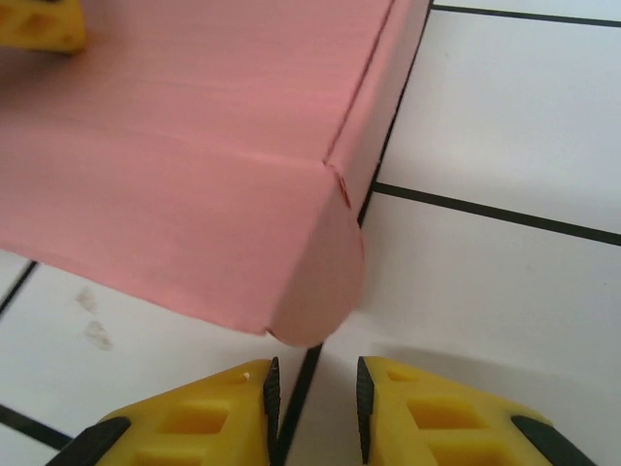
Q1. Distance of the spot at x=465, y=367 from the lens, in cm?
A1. 9.9 centimetres

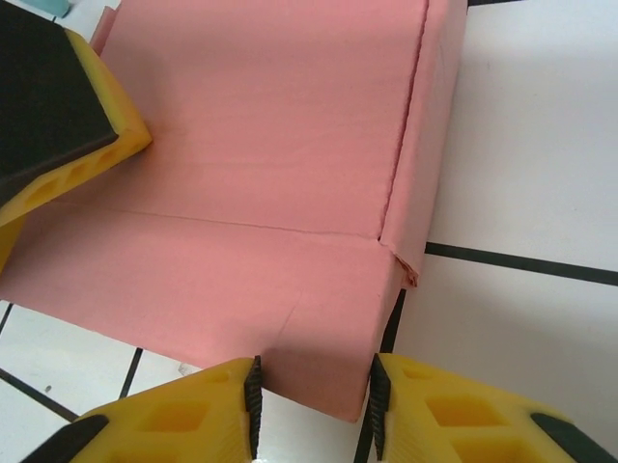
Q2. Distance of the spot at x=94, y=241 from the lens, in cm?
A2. 13.5 centimetres

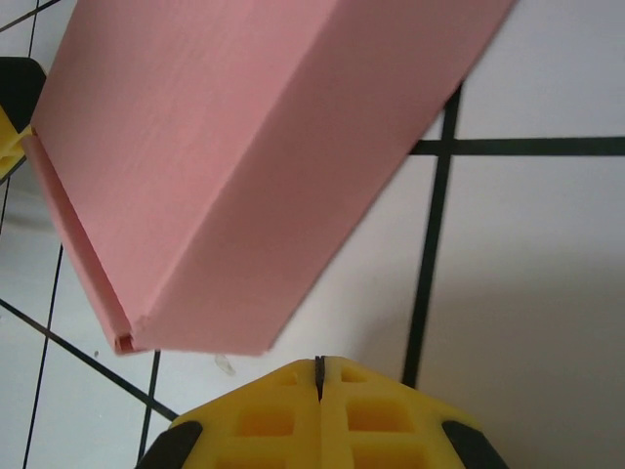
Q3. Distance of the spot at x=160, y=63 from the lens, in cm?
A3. 9.7 centimetres

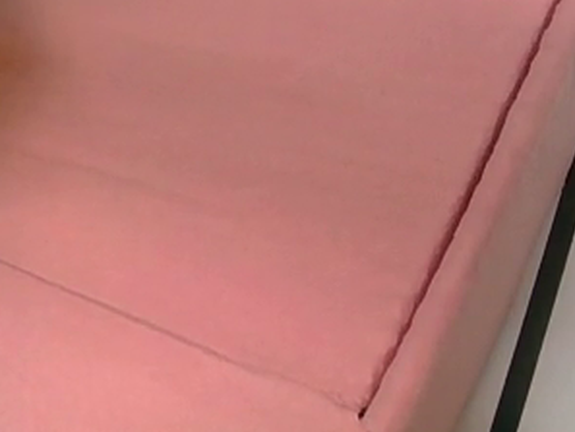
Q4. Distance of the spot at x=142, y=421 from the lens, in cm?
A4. 9.6 centimetres

